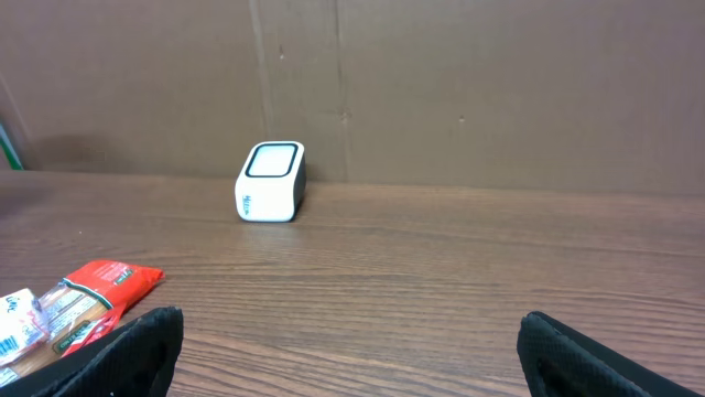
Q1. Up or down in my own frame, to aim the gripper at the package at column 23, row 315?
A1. Down.

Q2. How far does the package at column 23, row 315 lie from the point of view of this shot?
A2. 29.0 centimetres.

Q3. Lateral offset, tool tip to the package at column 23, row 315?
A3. Left 26.8 centimetres.

